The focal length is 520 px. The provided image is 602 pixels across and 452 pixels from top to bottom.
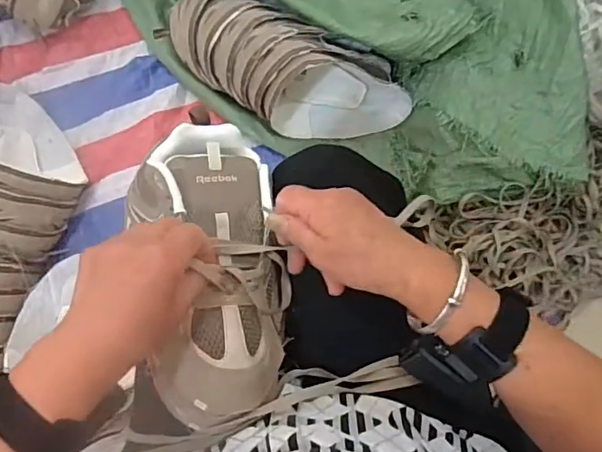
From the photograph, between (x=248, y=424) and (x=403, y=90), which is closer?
(x=248, y=424)

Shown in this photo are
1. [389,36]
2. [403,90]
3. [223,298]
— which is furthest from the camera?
[403,90]

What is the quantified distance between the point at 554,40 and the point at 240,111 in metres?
0.481

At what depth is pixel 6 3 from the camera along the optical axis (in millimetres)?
857

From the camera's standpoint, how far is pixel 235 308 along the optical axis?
0.415 m

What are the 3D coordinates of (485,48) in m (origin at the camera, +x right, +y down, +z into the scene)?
(0.279, -0.269, 0.786)

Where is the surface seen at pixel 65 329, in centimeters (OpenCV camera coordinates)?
(-14.7, 6.4, 32.2)

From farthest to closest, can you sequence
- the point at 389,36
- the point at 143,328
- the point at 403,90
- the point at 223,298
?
1. the point at 403,90
2. the point at 389,36
3. the point at 223,298
4. the point at 143,328

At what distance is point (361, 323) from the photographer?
475mm

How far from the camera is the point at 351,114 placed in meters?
0.866

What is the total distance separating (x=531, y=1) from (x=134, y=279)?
69.8cm

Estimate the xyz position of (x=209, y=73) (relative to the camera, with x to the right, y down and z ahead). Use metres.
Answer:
(-0.145, -0.241, 0.819)

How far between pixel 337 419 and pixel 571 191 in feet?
1.882

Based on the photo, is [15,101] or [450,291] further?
[15,101]

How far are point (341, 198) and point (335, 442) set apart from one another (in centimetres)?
17.5

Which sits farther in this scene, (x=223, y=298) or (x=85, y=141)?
(x=85, y=141)

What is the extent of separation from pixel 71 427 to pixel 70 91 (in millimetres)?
744

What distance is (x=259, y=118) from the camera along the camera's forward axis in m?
0.833

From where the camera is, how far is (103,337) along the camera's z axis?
12.61 inches

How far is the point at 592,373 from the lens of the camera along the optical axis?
0.320 meters

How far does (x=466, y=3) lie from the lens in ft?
2.507

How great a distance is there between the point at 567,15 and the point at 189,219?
24.02 inches

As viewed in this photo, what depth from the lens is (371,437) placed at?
38.1 centimetres
